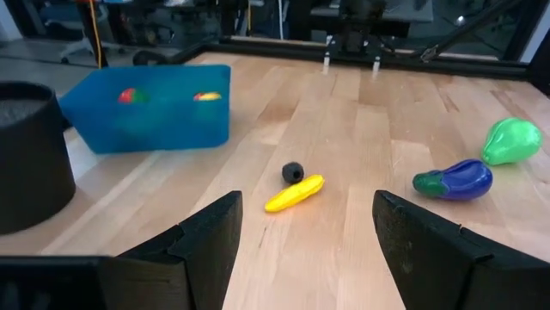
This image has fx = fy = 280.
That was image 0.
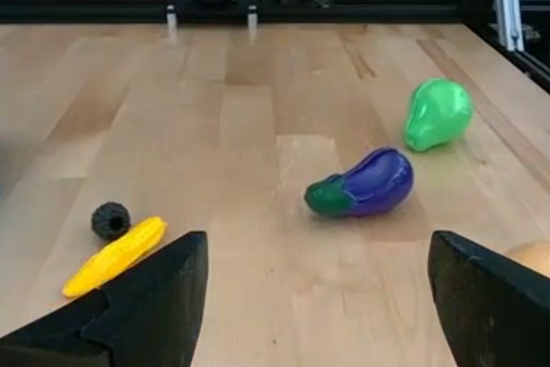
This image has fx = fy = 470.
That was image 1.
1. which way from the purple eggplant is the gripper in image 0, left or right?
Left
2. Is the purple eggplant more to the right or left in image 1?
Right
